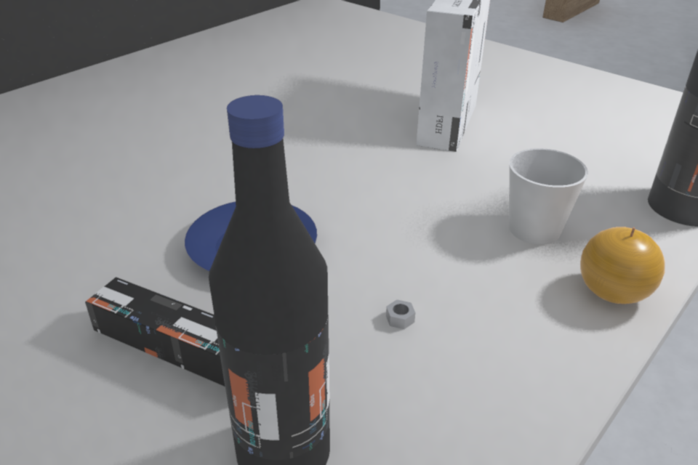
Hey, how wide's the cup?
0.073 m

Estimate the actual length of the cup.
0.111 m

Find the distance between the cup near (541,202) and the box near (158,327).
0.419 m

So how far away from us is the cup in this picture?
0.707 m

